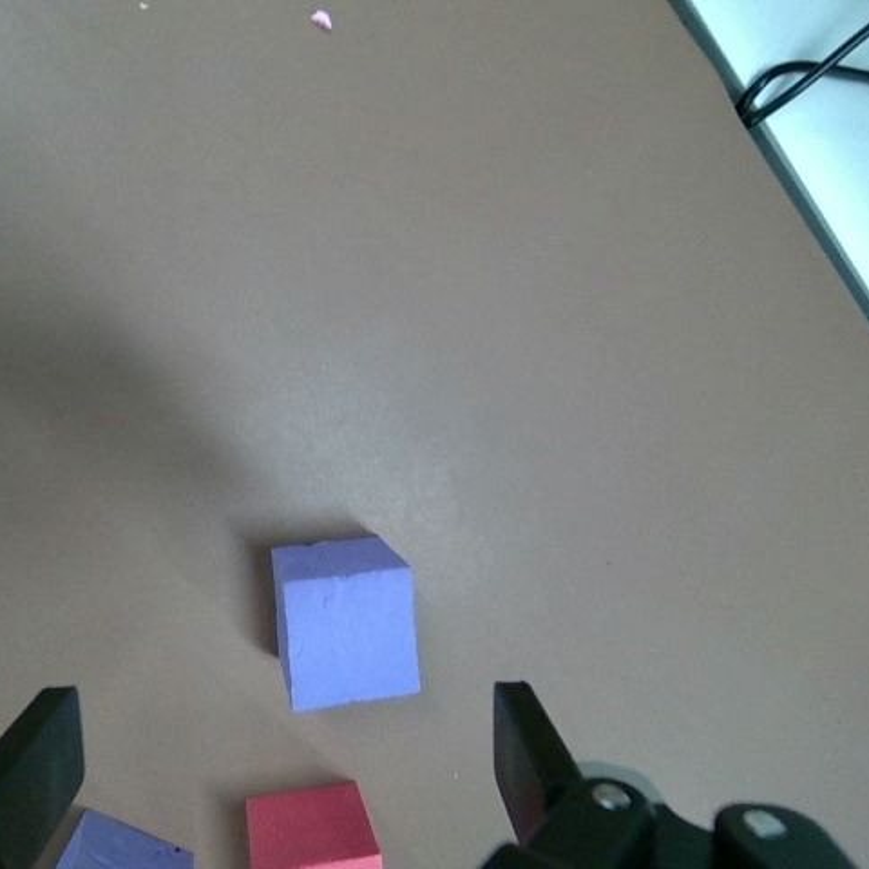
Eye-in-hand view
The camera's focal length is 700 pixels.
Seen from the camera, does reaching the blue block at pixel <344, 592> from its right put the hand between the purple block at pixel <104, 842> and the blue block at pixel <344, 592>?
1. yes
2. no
2

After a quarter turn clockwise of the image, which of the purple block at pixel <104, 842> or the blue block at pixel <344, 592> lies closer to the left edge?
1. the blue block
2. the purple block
2

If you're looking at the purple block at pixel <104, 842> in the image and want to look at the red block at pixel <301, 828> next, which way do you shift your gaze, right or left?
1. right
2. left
1

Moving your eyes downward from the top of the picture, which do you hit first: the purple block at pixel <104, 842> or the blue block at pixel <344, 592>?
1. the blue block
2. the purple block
1

